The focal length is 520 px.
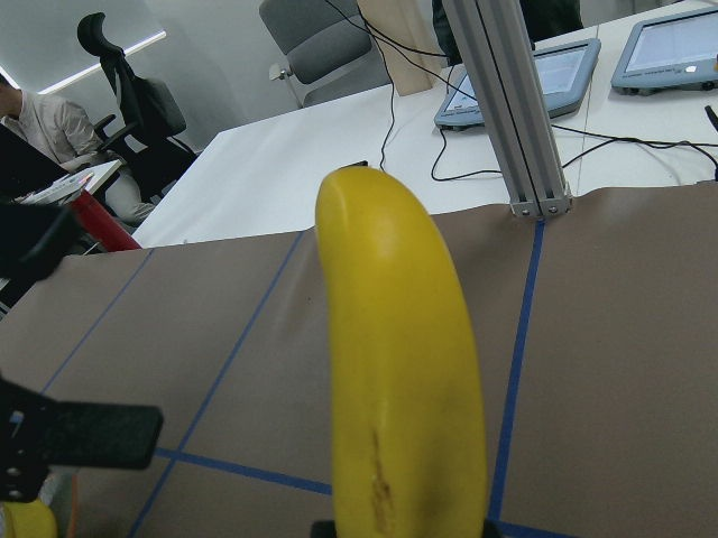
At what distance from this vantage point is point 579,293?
543mm

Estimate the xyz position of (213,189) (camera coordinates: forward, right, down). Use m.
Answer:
(1.472, -0.414, -0.220)

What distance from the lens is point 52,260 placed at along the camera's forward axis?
234mm

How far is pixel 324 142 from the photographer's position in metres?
1.343

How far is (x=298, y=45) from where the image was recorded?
2.487 metres

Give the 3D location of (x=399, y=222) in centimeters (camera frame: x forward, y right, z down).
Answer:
(16.1, 1.3, -1.4)

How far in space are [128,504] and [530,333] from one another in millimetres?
513

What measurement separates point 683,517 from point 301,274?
0.559 m

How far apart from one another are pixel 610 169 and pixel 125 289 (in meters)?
0.908

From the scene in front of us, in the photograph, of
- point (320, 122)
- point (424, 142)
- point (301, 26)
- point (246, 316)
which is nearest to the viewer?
point (246, 316)

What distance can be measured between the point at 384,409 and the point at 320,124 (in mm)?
1380

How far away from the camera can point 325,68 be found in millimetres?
2508

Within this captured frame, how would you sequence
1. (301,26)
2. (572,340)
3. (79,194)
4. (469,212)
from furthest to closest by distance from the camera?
(301,26), (79,194), (469,212), (572,340)

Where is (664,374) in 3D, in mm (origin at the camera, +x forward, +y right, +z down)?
(446, 264, 93)

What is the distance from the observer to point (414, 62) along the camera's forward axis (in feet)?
4.085

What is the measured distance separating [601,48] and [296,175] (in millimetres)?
725

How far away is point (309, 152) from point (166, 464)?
0.898 m

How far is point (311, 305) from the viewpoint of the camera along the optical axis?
0.731m

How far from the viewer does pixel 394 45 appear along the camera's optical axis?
1.227m

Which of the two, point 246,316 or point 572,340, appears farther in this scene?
point 246,316

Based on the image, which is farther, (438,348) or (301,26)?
(301,26)

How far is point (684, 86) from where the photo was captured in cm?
83.5

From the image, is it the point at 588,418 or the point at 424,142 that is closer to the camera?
the point at 588,418
